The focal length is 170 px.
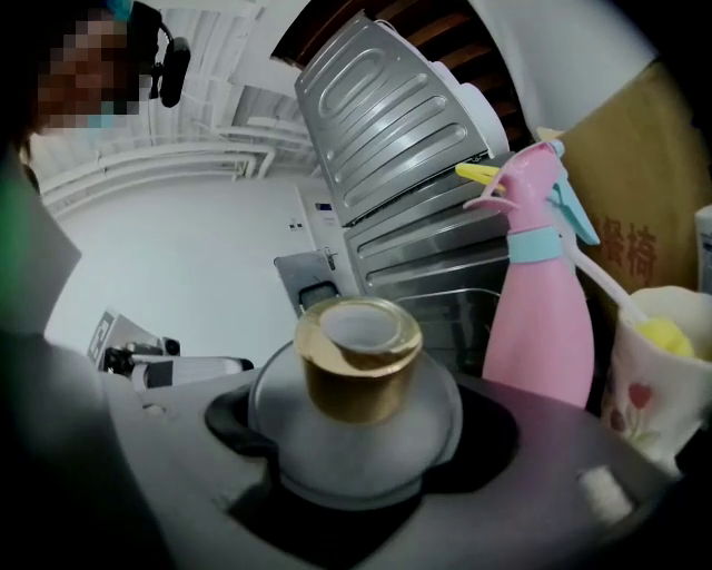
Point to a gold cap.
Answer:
(356, 362)

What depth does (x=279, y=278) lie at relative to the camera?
179.5cm

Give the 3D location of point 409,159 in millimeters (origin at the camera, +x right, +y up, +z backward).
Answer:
(130, 308, -352)

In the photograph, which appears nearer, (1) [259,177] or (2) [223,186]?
(2) [223,186]

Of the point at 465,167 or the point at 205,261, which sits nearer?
the point at 465,167

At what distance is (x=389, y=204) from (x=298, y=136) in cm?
186.7

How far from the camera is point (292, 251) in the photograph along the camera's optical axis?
1.947 meters

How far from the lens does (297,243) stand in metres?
2.016

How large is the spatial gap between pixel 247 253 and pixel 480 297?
195.5 centimetres

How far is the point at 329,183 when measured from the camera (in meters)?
0.538

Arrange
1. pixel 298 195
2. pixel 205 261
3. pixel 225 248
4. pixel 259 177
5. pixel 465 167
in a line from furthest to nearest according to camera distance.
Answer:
pixel 298 195 > pixel 259 177 > pixel 225 248 > pixel 205 261 > pixel 465 167

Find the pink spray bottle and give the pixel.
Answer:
[545,313]

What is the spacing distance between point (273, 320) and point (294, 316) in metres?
0.245

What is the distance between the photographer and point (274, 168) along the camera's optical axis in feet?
6.192

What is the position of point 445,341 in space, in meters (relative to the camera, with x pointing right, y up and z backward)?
(0.249, -0.163, -0.430)

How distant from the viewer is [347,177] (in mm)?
486

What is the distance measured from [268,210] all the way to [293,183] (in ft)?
2.042

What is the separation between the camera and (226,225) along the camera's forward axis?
1461 millimetres

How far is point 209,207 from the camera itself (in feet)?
4.412
